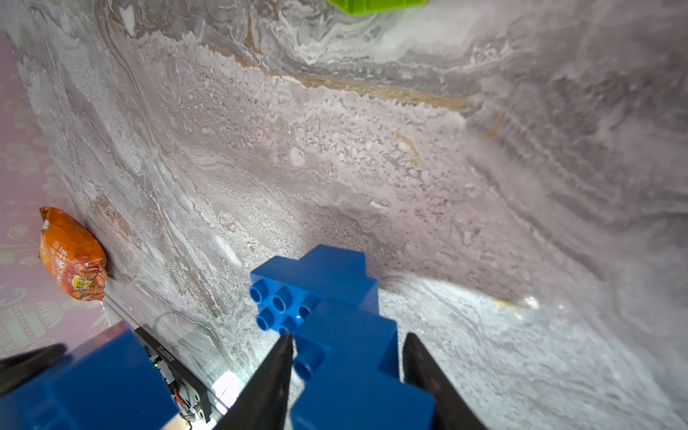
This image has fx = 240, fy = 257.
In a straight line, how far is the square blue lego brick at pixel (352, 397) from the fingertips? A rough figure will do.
32 mm

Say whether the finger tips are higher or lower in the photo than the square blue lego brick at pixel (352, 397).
higher

